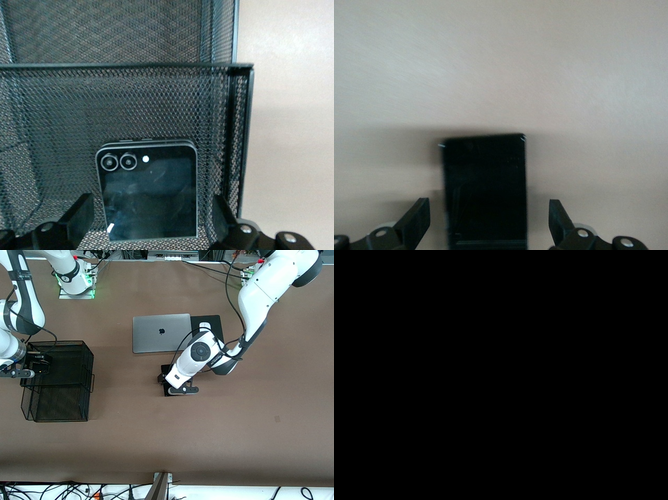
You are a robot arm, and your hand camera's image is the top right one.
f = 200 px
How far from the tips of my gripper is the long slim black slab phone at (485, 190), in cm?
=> 1.1 cm.
